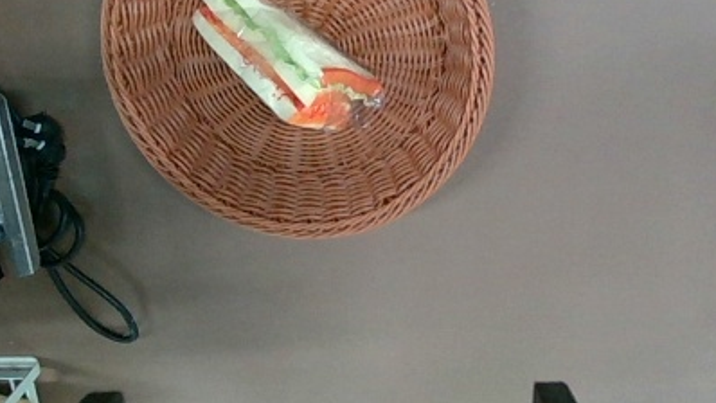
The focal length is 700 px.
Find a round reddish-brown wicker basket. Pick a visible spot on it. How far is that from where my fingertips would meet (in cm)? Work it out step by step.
Where the fingertips would meet: pixel (377, 380), depth ~ 16.3 cm
Round reddish-brown wicker basket: pixel (389, 189), depth ~ 57.3 cm
Ahead = object depth - fingertip depth = 57.3 - 16.3 = 41.0 cm
Right of the fingertips ~ -2.1 cm
Down from the fingertips ~ -2.5 cm
Distance = sqrt(ahead**2 + right**2 + down**2) = sqrt(41.0**2 + (-2.1)**2 + (-2.5)**2) = 41.1 cm
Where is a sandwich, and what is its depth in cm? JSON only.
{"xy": [286, 54], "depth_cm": 48.7}
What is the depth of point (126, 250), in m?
0.641
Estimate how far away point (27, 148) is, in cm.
56.7
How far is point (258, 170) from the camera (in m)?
0.592
